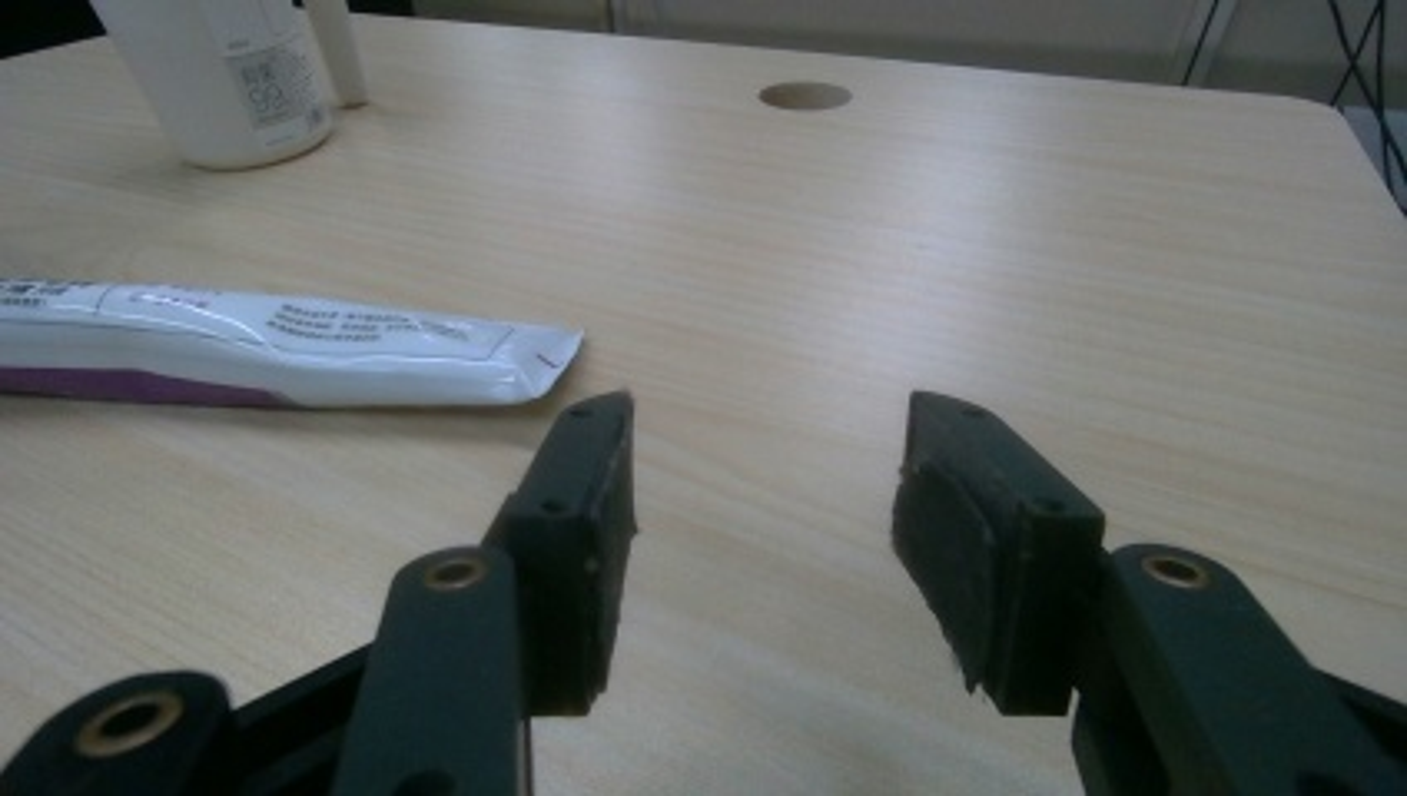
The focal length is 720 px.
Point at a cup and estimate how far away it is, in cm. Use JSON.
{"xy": [227, 67], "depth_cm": 30.3}
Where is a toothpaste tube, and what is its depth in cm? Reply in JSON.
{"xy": [154, 343], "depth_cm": 18.8}
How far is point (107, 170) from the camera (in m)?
0.338
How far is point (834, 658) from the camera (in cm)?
13.7
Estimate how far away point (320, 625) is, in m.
0.147
